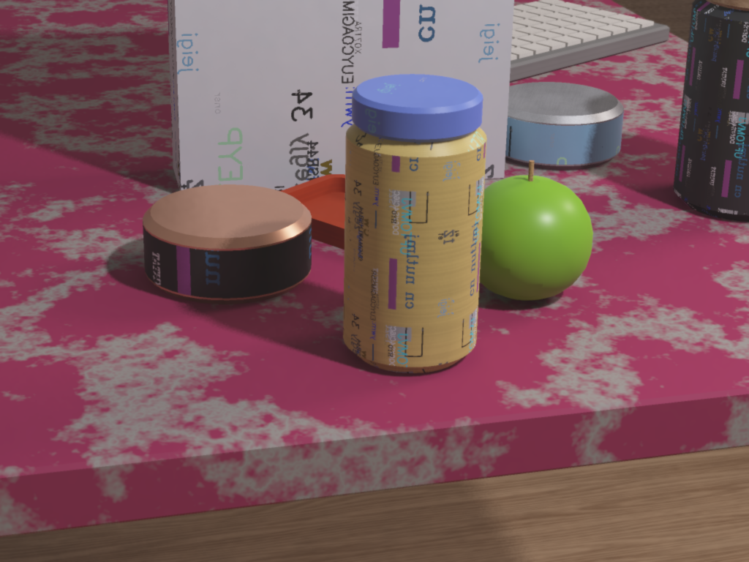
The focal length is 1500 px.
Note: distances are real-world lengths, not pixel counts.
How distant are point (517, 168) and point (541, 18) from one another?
1.110 feet

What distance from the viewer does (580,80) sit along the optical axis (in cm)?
112.2

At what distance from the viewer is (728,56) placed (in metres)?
0.817

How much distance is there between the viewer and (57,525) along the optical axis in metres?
0.596

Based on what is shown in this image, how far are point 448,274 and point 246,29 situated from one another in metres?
0.261

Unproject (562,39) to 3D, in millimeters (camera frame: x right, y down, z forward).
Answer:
(147, -188, 1168)

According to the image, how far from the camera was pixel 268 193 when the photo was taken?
2.551ft

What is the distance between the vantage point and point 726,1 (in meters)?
0.812

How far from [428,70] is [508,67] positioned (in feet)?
0.160

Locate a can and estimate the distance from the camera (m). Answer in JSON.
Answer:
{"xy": [227, 244], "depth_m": 0.718}

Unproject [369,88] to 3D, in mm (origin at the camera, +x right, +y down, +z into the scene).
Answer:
(-2, -83, 642)

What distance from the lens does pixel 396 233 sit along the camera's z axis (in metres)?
0.636

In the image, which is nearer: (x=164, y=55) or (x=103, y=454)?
(x=103, y=454)

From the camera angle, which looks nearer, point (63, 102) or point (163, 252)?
point (163, 252)

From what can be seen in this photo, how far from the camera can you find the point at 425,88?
2.113 ft

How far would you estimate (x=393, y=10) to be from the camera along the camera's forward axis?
856 millimetres

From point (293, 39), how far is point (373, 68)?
5.0 cm
